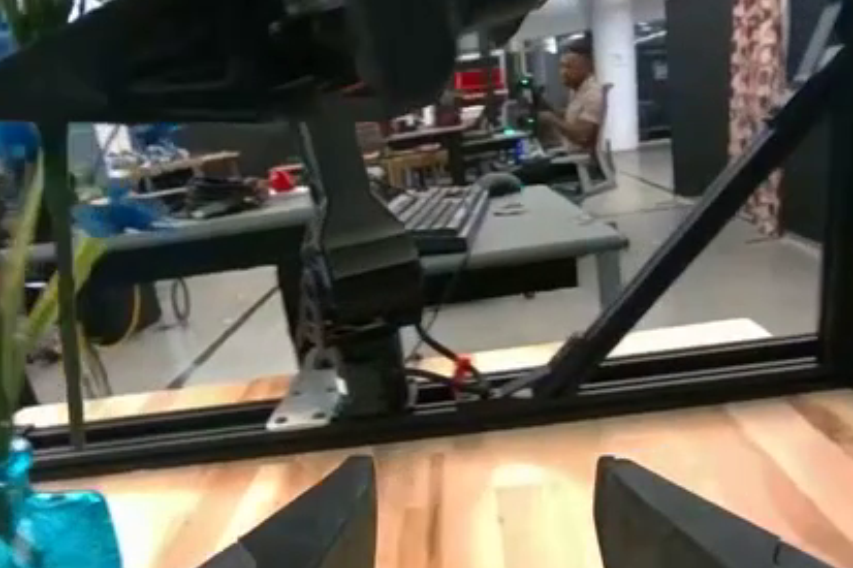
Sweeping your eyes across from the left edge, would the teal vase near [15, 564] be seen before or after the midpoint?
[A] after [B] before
[B] before
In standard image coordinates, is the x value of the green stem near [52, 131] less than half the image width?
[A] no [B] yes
[B] yes
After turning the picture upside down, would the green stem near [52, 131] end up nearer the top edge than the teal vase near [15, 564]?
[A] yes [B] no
[B] no
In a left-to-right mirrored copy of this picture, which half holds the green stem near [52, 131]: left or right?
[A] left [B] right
[B] right
